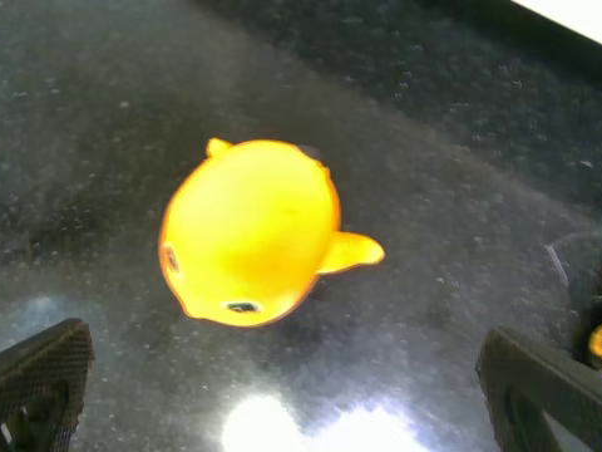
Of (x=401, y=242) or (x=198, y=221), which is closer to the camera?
(x=198, y=221)

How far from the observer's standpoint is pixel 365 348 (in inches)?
9.90

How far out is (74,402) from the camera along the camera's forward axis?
3.49 inches

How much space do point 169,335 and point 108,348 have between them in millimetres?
41

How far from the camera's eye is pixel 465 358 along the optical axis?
0.251 m

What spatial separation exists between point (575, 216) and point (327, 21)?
20.5 cm

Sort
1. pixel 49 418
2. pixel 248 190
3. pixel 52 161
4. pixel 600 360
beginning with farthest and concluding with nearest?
pixel 52 161 > pixel 600 360 > pixel 248 190 > pixel 49 418

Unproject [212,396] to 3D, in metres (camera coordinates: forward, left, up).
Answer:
(0.245, 0.055, -0.105)

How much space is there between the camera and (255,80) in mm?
284

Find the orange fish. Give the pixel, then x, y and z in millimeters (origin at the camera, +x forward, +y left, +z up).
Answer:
(251, 232), at (133, 16, -2)

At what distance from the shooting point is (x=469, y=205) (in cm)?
26.8

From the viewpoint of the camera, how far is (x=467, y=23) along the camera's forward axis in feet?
0.949

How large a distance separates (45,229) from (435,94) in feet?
0.922

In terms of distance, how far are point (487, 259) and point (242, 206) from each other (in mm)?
187

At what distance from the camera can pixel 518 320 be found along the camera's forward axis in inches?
10.05

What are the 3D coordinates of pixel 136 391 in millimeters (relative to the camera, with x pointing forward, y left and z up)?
(245, 103, -103)

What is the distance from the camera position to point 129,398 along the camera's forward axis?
0.244 meters

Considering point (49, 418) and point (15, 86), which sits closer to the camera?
point (49, 418)
